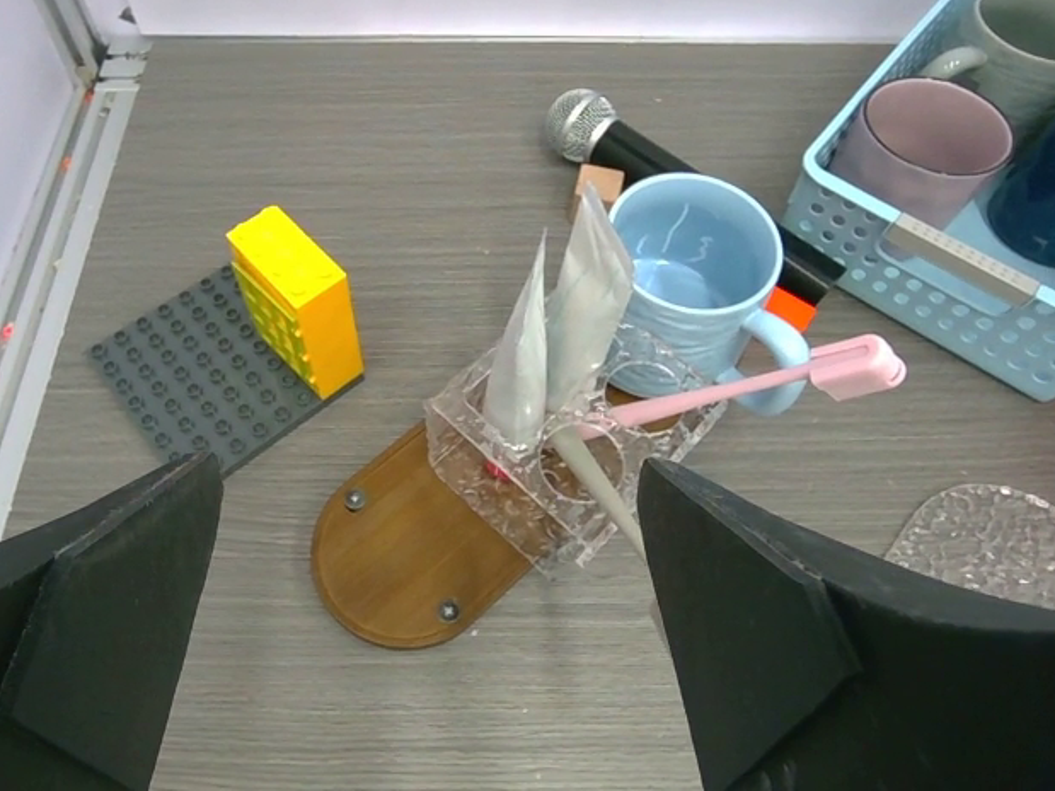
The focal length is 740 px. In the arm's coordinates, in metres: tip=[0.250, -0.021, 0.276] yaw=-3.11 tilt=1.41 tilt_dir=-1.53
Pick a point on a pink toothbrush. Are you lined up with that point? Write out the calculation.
Pink toothbrush: pixel (853, 369)
Where the gripper would land, going straight down: (438, 686)
Offset right in the image ≈ 0.152 m
Offset up in the image ≈ 0.080 m
Image right, in the arm's axes = (cos(yaw), sin(yaw)) = (cos(-3.11), sin(-3.11)) = (-1.000, -0.032)
Image up, in the arm's axes = (-sin(yaw), cos(yaw)) = (0.032, -1.000)
Move = offset right × image right + offset up × image up = 0.152 × (-1.000, -0.032) + 0.080 × (0.032, -1.000) = (-0.149, -0.085) m
New position = tip + move = (0.250, -0.021) + (-0.149, -0.085) = (0.101, -0.106) m
Length of the move = √((-0.149)² + (-0.085)²) = 0.172 m
Lined up (within 0.02 m)? 0.172 ≥ 0.02, so no
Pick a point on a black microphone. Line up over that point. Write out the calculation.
Black microphone: pixel (592, 138)
Where the gripper would land, going straight down: (438, 686)
Offset right in the image ≈ 0.107 m
Offset up in the image ≈ 0.354 m
Image right, in the arm's axes = (cos(yaw), sin(yaw)) = (cos(-3.11), sin(-3.11)) = (-1.000, -0.032)
Image up, in the arm's axes = (-sin(yaw), cos(yaw)) = (0.032, -1.000)
Move = offset right × image right + offset up × image up = 0.107 × (-1.000, -0.032) + 0.354 × (0.032, -1.000) = (-0.096, -0.357) m
New position = tip + move = (0.250, -0.021) + (-0.096, -0.357) = (0.154, -0.378) m
Length of the move = √((-0.096)² + (-0.357)²) = 0.370 m
Lined up already (within 0.02 m)? 0.370 ≥ 0.02, so no
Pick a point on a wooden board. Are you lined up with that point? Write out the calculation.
Wooden board: pixel (411, 560)
Where the gripper would land, going straight down: (438, 686)
Offset right in the image ≈ -0.014 m
Offset up in the image ≈ 0.058 m
Image right, in the arm's axes = (cos(yaw), sin(yaw)) = (cos(-3.11), sin(-3.11)) = (-1.000, -0.032)
Image up, in the arm's axes = (-sin(yaw), cos(yaw)) = (0.032, -1.000)
Move = offset right × image right + offset up × image up = -0.014 × (-1.000, -0.032) + 0.058 × (0.032, -1.000) = (0.016, -0.058) m
New position = tip + move = (0.250, -0.021) + (0.016, -0.058) = (0.266, -0.079) m
Length of the move = √(0.016² + (-0.058)²) = 0.060 m
Lined up (within 0.02 m)? 0.060 ≥ 0.02, so no
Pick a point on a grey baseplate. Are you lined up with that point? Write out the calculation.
Grey baseplate: pixel (212, 394)
Where the gripper would land, going straight down: (438, 686)
Offset right in the image ≈ -0.139 m
Offset up in the image ≈ 0.165 m
Image right, in the arm's axes = (cos(yaw), sin(yaw)) = (cos(-3.11), sin(-3.11)) = (-1.000, -0.032)
Image up, in the arm's axes = (-sin(yaw), cos(yaw)) = (0.032, -1.000)
Move = offset right × image right + offset up × image up = -0.139 × (-1.000, -0.032) + 0.165 × (0.032, -1.000) = (0.144, -0.161) m
New position = tip + move = (0.250, -0.021) + (0.144, -0.161) = (0.394, -0.182) m
Length of the move = √(0.144² + (-0.161)²) = 0.216 m
Lined up (within 0.02 m)? 0.216 ≥ 0.02, so no
